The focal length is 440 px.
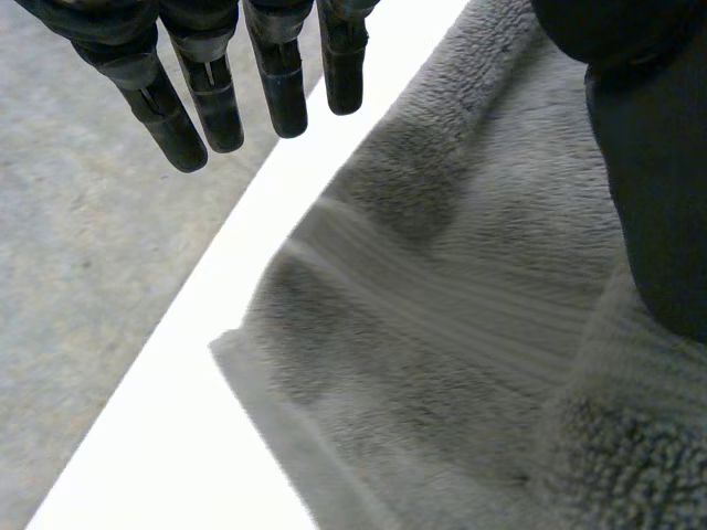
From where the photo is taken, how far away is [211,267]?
488 mm

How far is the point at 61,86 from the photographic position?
44.8cm

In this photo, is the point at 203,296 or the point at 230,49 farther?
the point at 230,49

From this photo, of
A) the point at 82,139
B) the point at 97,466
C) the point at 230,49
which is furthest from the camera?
the point at 230,49

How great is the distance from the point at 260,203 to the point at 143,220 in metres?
0.137

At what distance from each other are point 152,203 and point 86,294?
0.405 ft

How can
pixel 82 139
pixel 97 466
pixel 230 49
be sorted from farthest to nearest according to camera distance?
pixel 230 49 > pixel 82 139 > pixel 97 466

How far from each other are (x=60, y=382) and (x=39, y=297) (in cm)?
9.5

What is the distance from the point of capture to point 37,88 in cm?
43.7

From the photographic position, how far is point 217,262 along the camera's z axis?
1.595 feet

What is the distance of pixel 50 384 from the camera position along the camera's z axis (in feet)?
1.507

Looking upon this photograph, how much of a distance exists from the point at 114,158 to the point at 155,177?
4.5 centimetres

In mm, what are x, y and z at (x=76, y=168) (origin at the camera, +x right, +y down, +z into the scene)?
(-297, -108, 460)

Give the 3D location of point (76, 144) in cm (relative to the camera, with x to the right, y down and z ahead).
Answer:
(-29.7, -13.3, 45.9)

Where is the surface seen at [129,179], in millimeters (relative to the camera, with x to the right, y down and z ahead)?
(-255, -101, 488)

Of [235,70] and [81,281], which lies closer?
[81,281]

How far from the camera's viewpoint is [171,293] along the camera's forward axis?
0.521m

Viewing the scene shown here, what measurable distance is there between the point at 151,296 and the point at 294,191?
216 millimetres

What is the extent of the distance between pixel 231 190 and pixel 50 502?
1.268ft

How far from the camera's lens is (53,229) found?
452mm

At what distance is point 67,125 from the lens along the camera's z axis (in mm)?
453

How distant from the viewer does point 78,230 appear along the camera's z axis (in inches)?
18.30

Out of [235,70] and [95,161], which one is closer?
[95,161]
